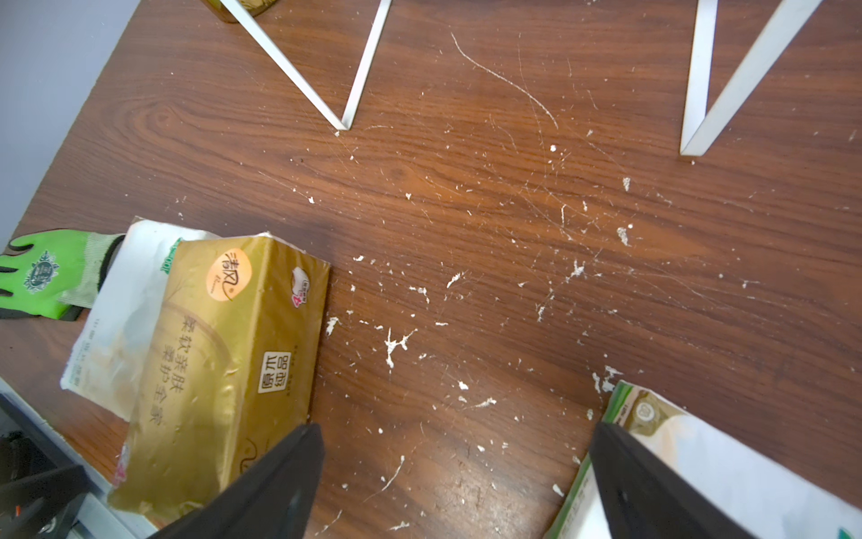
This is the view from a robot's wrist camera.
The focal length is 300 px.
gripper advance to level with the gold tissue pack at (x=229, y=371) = 7.4 cm
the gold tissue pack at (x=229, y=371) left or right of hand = Left
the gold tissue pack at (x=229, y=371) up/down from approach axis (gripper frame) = Down 4.4 cm
